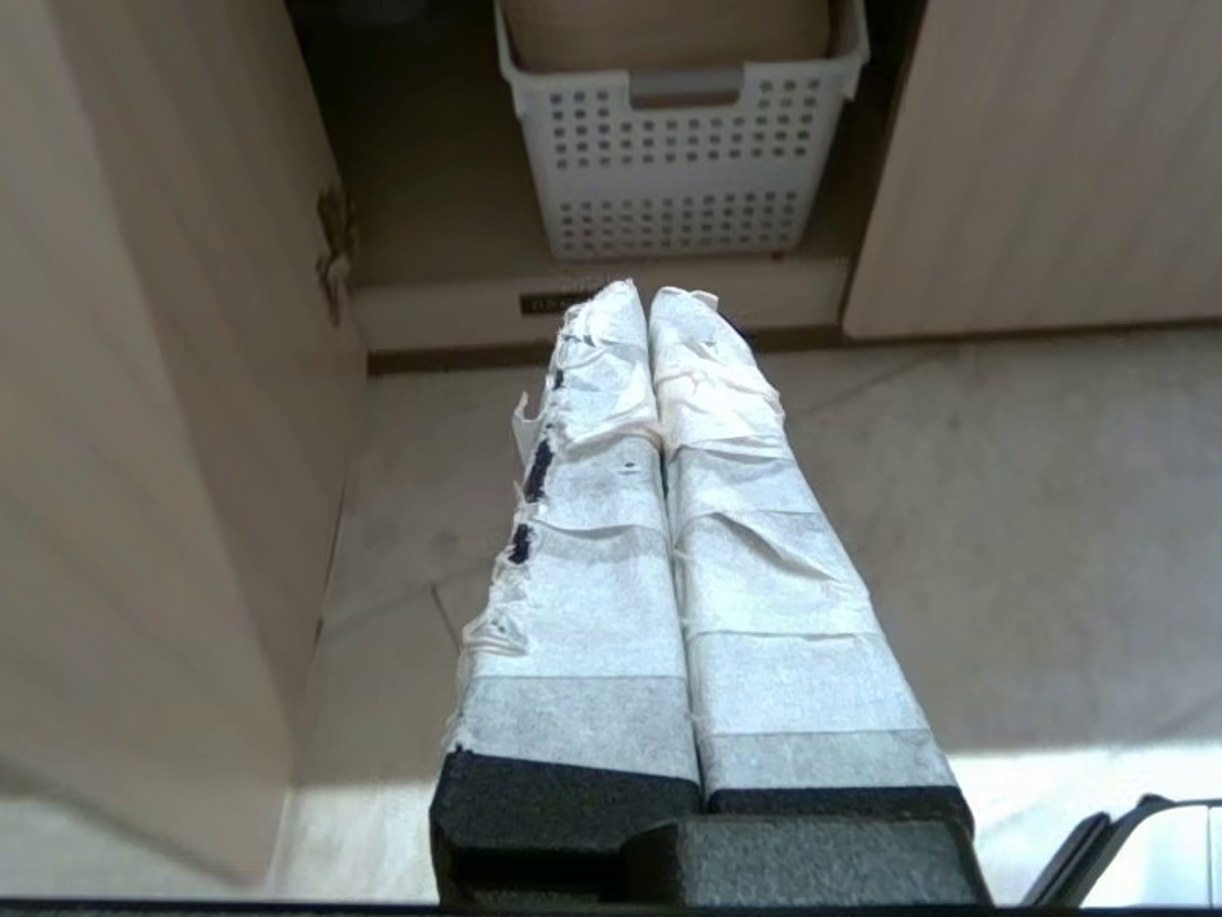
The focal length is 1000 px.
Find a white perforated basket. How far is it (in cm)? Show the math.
Pixel: (684, 148)
Endpoints: (530, 164), (860, 74)
Apparent size = sqrt((860 - 530)^2 + (164 - 74)^2) = 342 px
Physical size: about 24.5 cm
Depth = focal length * physical size / apparent size = 1000 * 24.5 / 342 = 71.6 cm
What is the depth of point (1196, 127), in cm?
64.5
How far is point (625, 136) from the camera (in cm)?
73.2
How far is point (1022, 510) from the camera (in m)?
0.781
